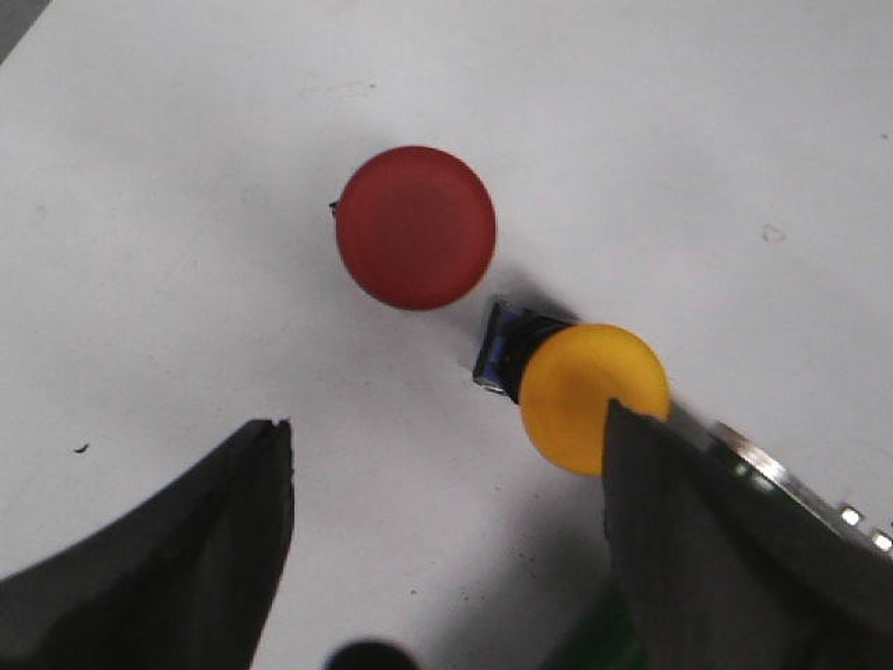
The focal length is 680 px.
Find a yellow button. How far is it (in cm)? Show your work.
Position in the image: (590, 363)
Edge pixels: (531, 441), (646, 346)
Size in the image = sqrt((646 - 531)^2 + (441 - 346)^2) = 149 px
Actual size: about 3.8 cm
Distance = focal length * actual size / size in the image = 680 * 3.8 / 149 = 17.3 cm
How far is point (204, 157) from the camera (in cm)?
22.5
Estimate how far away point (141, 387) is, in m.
0.230
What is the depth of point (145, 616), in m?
0.067
